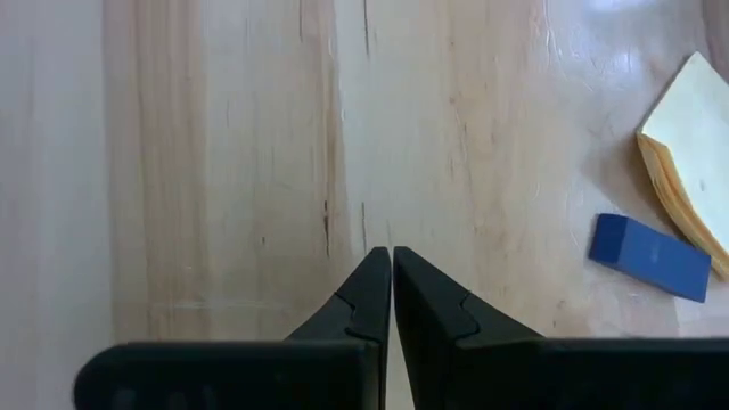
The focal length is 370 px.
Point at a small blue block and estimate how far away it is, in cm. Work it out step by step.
Location: (633, 249)
Endpoints: (595, 232), (707, 280)
Apparent span = √((707 − 595)² + (280 − 232)²) = 122 px
Physical span ≈ 5.0 cm
Depth = focal length × physical span ÷ apparent span = 370 × 5.0 ÷ 122 = 15.2 cm
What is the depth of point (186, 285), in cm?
10.8
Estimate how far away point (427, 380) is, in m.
0.073
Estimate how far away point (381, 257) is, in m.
0.096
